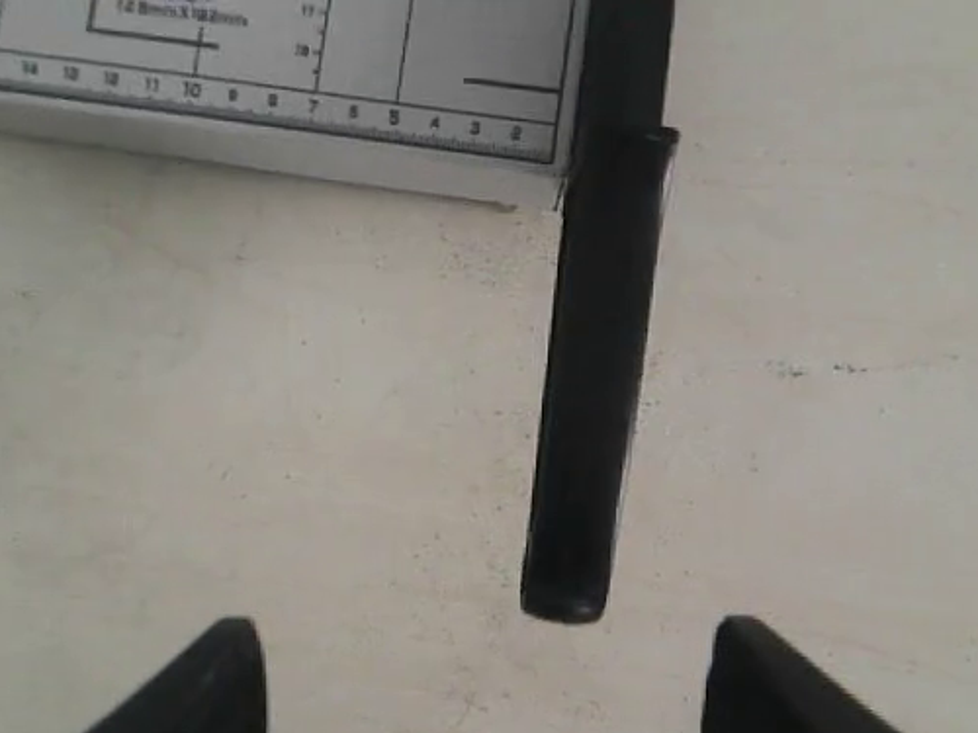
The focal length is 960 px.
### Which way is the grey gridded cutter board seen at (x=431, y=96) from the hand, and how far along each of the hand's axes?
13 millimeters left, 65 millimeters up and 148 millimeters forward, gripper frame.

